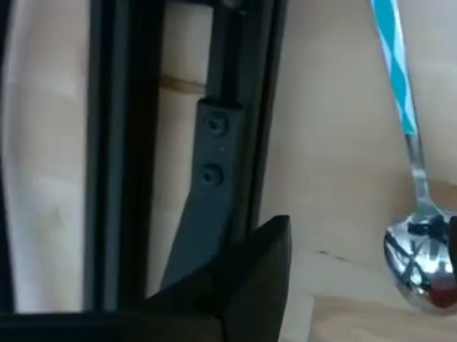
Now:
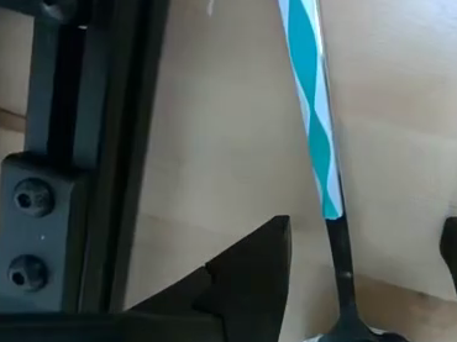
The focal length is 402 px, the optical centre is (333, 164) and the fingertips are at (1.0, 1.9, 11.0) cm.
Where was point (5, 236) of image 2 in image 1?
[200, 148]
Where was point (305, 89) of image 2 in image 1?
[387, 42]
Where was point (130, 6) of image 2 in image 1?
out of view
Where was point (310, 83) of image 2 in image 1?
[391, 38]
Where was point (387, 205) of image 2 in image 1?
[450, 124]
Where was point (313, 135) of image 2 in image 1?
[393, 74]
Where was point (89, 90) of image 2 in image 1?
[248, 54]
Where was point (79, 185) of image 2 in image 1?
[243, 114]
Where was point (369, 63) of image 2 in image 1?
[432, 21]
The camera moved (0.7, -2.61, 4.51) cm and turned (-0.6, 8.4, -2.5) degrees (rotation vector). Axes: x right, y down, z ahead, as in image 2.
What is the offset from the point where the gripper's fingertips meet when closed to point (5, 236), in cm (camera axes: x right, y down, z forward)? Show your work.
Match in image 1: (200, 148)
Lens distortion: small
Corrected for the turn = (200, 148) rotated by (0.6, -8.4, 2.5) degrees = (132, 135)
Shift in x = 132 - 5 = 127 px
Pixels from centre = 132 - 333 = -201 px
Depth = (focal length · move right - pixels from centre · move ahead) / shift = (402 · 0.7 - (-201) · 4.51) / 127 = (281.4 - (-906.51)) / 127 = 1187.91 / 127 = 9.4 cm
Right of the camera ≈ -7.8 cm
Down from the camera ≈ 1.7 cm
Offset = (right, down, depth) - fingertips = (-7.8, 1.7, 9.4) - (1.0, 1.9, 11.0) = (-8.8, -0.2, -1.6) cm
Would the fingertips close on that exact spot? no
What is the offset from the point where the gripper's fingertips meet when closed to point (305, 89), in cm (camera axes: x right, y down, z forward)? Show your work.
Match in image 1: (387, 42)
Lens distortion: small
Corrected for the turn = (387, 42) rotated by (0.6, -8.4, 2.5) degrees = (333, 40)
Shift in y = 40 - 89 = -49 px
Pixels from centre = 40 - 164 = -124 px
Depth = (focal length · move down - pixels from centre · move ahead) / shift = (402 · (-2.61) - (-124) · 4.51) / (-49) = (-1049.22 - (-559.24)) / (-49) = -489.98 / (-49) = 10.0 cm
Right of the camera = (x - centre x) · depth / focal length = (305 - 333) · 10.0 / 402 = -0.7 cm
Down from the camera = (y - centre y) · depth / focal length = (89 - 164) · 10.0 / 402 = -1.9 cm
Offset = (right, down, depth) - fingertips = (-0.7, -1.9, 10.0) - (1.0, 1.9, 11.0) = (-1.7, -3.8, -1.0) cm
Would the fingertips close on that exact spot? no
